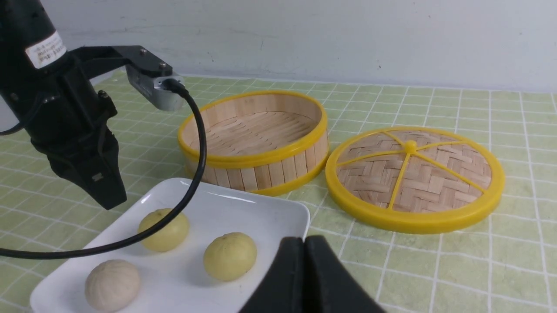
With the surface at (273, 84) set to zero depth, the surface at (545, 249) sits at -18.4 in.
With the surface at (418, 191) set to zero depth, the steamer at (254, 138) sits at 5.5 in.
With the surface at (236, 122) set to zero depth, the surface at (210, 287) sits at -9.5 in.
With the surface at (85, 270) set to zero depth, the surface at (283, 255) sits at -13.3 in.
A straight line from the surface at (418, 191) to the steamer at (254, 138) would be 10.1 in long.
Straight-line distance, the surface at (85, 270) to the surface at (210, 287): 5.8 in.
